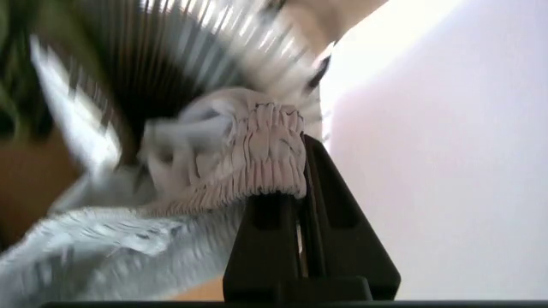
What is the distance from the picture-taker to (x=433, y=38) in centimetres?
64.7

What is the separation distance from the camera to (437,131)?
61.0 centimetres

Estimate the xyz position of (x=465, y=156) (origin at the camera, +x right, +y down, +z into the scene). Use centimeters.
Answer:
(38.5, 0.5, 56.1)

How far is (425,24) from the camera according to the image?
0.651 m

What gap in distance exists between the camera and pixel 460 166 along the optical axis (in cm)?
56.2

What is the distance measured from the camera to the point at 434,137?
60.8 cm

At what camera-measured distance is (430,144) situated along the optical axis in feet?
1.987

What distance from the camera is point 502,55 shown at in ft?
1.798

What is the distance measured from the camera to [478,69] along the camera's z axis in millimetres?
577

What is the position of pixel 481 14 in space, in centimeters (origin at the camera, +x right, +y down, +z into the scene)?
(43.1, -29.2, 57.8)

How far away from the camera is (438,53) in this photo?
63.6 cm

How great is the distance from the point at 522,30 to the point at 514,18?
0.033m

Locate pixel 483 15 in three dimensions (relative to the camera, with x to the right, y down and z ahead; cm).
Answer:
(43.3, -28.8, 57.6)
